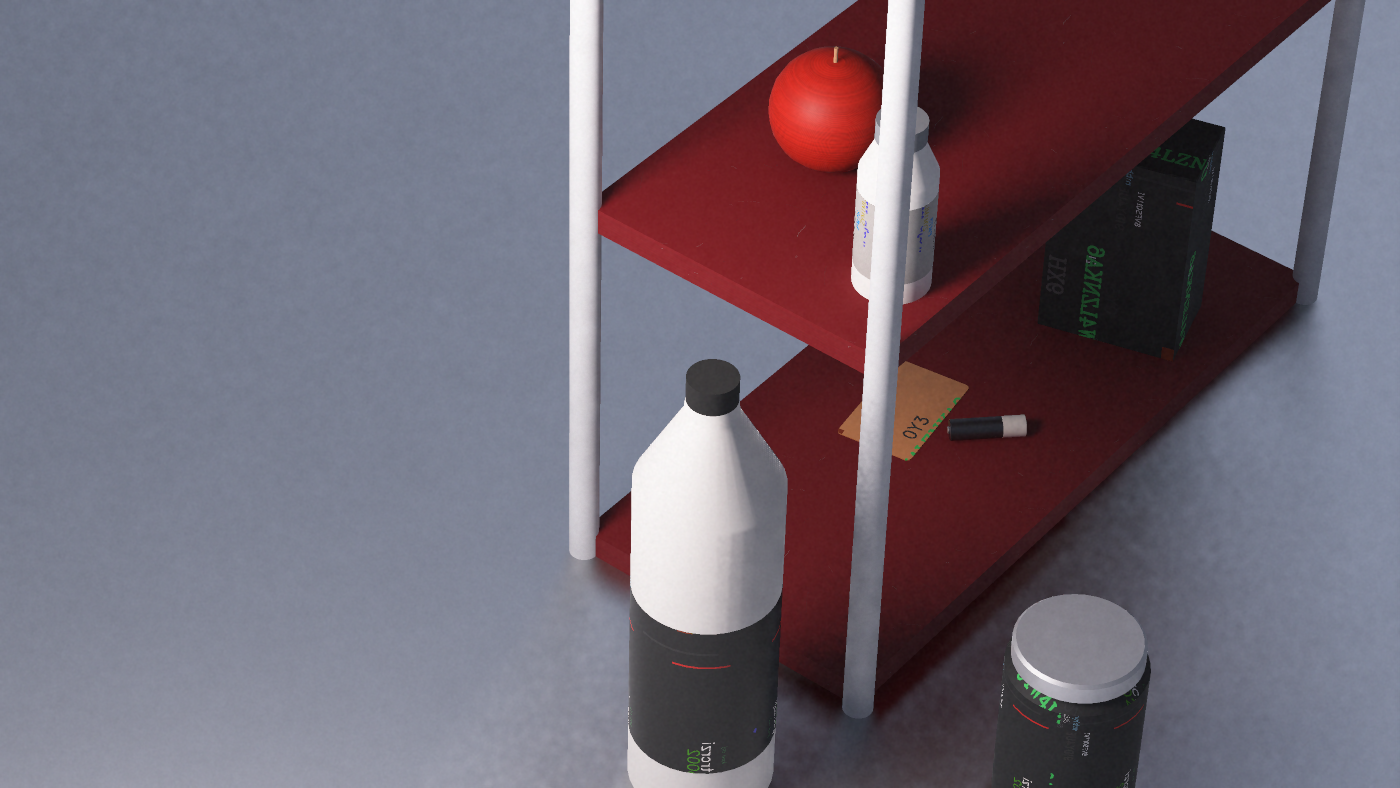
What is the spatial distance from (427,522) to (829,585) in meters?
0.265

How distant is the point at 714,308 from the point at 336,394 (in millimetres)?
268

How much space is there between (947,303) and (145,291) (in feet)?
2.211

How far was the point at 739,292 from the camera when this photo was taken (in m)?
2.318

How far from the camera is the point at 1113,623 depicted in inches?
91.57

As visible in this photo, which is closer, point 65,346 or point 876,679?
point 876,679

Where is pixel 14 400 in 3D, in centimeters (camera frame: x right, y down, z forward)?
(-45.2, 0.4, 264.7)

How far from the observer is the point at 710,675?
230.0 cm

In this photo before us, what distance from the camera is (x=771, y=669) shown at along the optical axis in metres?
2.330

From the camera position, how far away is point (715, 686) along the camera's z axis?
2307 mm

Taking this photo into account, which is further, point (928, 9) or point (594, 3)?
point (928, 9)

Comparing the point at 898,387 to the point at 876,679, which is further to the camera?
the point at 898,387

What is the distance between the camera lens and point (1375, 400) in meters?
2.678

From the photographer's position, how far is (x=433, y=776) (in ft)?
7.882

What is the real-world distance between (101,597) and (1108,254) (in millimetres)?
692

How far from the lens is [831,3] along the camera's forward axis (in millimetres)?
3002

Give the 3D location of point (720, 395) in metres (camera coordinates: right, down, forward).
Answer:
(0.011, 0.001, 2.198)
